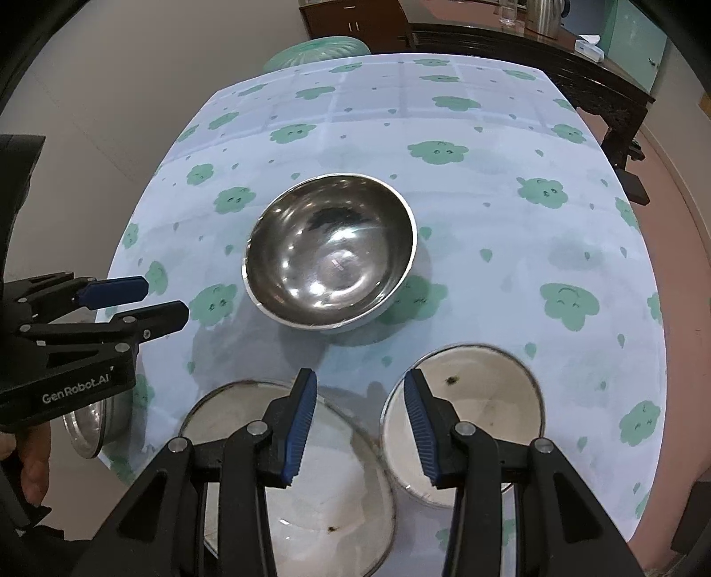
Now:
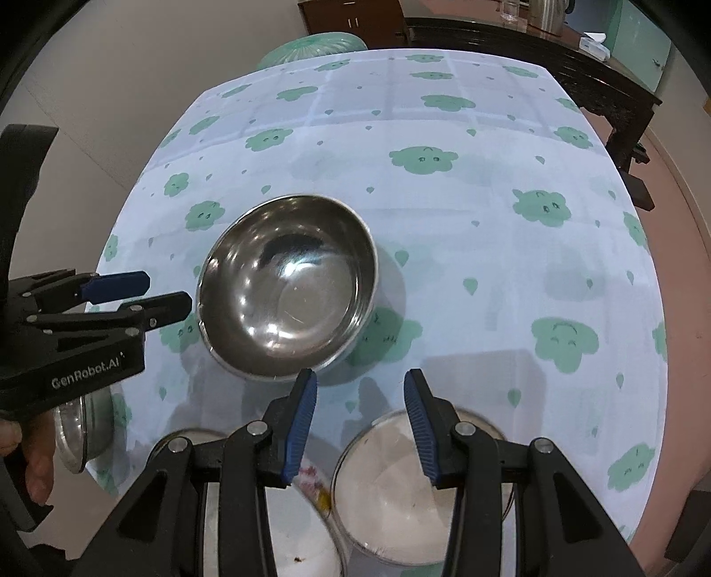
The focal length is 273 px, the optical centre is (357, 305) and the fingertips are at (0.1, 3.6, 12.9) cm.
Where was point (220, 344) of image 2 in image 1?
[266, 302]
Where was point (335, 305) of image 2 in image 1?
[374, 269]
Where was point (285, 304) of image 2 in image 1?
[328, 268]
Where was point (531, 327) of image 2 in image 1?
[540, 291]
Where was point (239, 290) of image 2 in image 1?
[284, 255]
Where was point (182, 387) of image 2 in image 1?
[214, 357]
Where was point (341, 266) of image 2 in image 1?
[377, 235]
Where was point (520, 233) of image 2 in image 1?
[525, 213]
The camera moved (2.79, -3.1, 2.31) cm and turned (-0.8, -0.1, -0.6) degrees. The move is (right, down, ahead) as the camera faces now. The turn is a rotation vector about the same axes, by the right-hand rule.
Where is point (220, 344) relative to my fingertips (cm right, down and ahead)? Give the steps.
Match in image 1: (266, 302)
Lens distortion: too large to triangulate
Depth by eye ≈ 16.3 cm
Right of the camera ≈ -9.1 cm
Down from the camera ≈ 2.6 cm
Offset = (right, down, depth) − fingertips = (-9.1, 2.6, 16.3) − (0.1, 3.6, 12.9) = (-9.2, -1.0, 3.4) cm
Between the fingers? no
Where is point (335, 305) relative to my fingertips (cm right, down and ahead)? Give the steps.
Match in image 1: (374, 269)
Lens distortion: small
With the camera's turn undone = (374, 269) rotated by (0.8, 0.1, 0.6) degrees = (375, 265)
Shift in x = 375 − 335 = 40 px
Pixels from centre = 375 − 357 = 18 px
Depth = (focal length × move right − pixels from centre × move ahead) / shift = (273 × 2.79 − 18 × 2.31) / 40 = (761.67 − 41.58) / 40 = 720.09 / 40 = 18.0 cm
Right of the camera = (x − centre x) × depth / focal length = (335 − 357) × 18.0 / 273 = -1.5 cm
Down from the camera = (y − centre y) × depth / focal length = (305 − 305) × 18.0 / 273 = 0.0 cm
Offset = (right, down, depth) − fingertips = (-1.5, 0.0, 18.0) − (0.1, 3.6, 12.9) = (-1.6, -3.6, 5.1) cm
Between the fingers? no
